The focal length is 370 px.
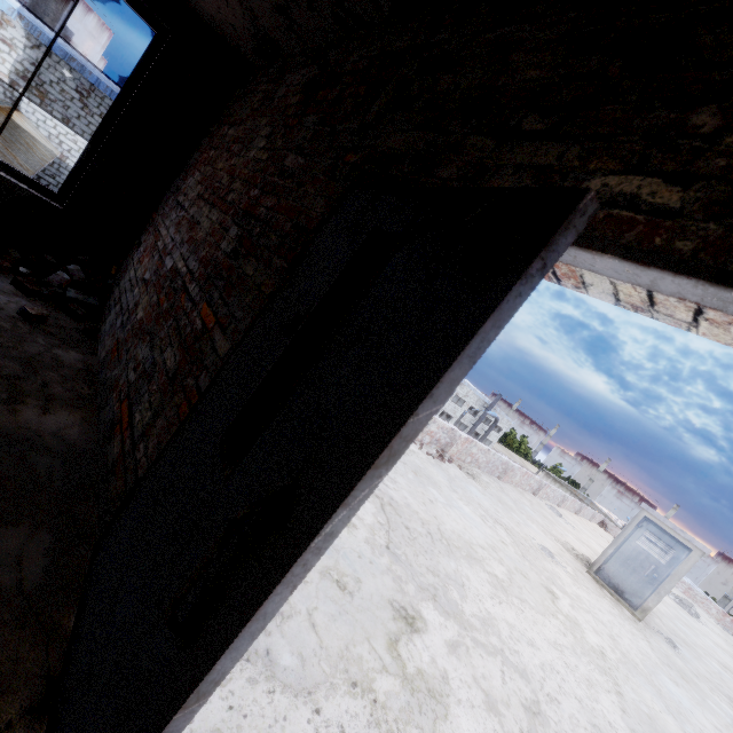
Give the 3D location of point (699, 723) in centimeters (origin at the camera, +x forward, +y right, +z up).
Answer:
(539, 490, -525)

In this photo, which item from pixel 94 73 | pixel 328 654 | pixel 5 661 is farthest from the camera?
pixel 94 73

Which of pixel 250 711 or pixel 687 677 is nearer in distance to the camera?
pixel 250 711

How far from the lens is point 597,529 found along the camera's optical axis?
2427 centimetres

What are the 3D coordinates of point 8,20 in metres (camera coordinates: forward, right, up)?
(14.95, -14.60, 14.14)

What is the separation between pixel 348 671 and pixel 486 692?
143 centimetres

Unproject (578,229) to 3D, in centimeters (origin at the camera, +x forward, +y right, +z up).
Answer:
(69, 40, 26)

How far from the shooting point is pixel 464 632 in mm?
3393

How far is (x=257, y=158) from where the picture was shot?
8.80ft

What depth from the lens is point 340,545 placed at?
130 inches

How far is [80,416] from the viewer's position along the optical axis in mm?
2574

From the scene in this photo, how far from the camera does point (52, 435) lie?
7.46 feet

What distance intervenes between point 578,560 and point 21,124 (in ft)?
81.6

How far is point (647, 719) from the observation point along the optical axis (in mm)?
4352

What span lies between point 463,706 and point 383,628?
728 mm

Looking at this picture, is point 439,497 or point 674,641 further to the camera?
point 674,641

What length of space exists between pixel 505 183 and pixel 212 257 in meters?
2.00

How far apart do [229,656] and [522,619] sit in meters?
4.98

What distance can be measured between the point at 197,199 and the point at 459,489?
7.46 metres

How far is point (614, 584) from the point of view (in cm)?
912

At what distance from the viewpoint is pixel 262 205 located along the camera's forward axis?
2.24m

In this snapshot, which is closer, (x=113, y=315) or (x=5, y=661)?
(x=5, y=661)

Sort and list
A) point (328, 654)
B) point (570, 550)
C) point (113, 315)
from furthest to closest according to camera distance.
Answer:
point (570, 550)
point (113, 315)
point (328, 654)
